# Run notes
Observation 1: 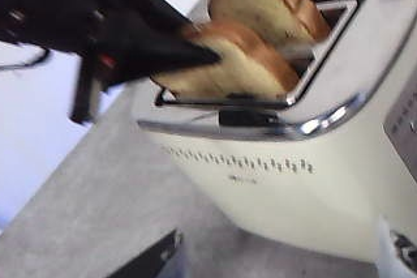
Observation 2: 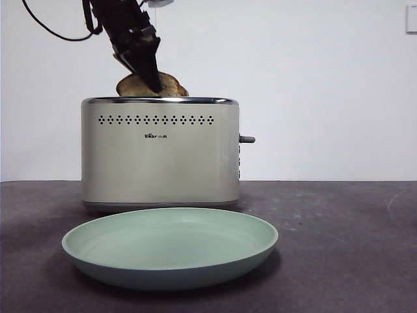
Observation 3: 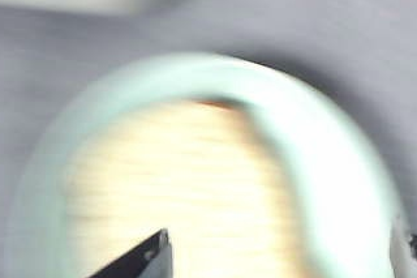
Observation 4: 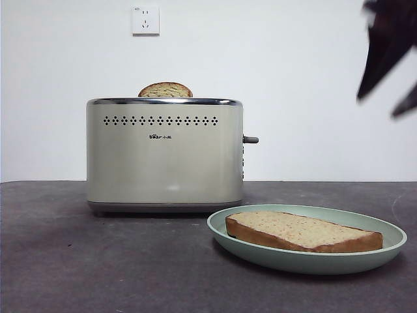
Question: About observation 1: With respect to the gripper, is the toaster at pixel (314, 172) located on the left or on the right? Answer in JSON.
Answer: {"answer": "right"}

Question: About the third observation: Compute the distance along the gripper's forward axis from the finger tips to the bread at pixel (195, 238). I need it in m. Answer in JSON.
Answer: {"answer_m": 0.135}

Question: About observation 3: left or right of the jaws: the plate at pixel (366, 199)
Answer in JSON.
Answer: {"answer": "right"}

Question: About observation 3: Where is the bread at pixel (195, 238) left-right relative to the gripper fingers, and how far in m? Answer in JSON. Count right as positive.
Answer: {"right_m": -0.044}

